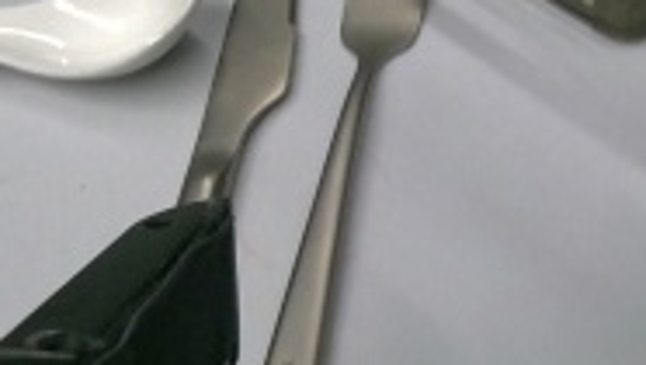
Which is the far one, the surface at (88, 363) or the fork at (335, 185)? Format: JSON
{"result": "fork at (335, 185)"}
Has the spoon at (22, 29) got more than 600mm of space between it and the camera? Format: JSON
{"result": false}
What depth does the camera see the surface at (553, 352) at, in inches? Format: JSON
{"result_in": 6.1}
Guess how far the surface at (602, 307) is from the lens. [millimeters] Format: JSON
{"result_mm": 158}
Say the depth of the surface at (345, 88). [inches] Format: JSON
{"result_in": 8.2}
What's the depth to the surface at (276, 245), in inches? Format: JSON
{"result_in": 7.2}
